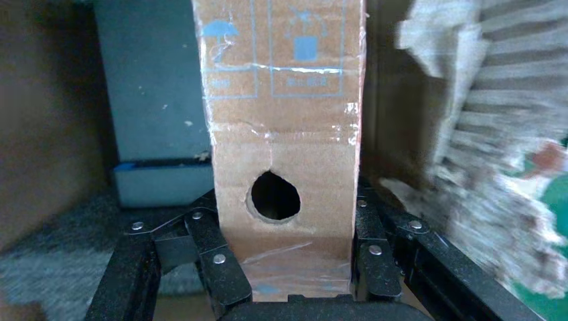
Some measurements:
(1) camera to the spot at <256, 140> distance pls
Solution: About 9.6cm from the camera.
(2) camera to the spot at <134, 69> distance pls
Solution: About 25.1cm from the camera.
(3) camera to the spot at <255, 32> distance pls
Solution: About 8.6cm from the camera.
